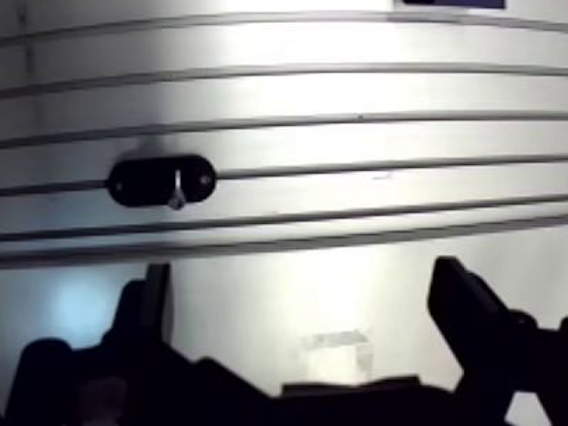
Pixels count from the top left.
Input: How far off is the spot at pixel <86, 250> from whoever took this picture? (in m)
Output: 0.524 m
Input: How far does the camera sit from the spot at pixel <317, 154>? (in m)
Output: 0.527 m
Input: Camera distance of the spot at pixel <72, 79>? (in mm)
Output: 460 mm
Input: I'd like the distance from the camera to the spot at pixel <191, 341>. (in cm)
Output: 57.5 cm
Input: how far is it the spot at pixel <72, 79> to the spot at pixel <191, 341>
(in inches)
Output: 12.0 in
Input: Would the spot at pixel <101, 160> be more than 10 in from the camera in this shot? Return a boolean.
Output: True
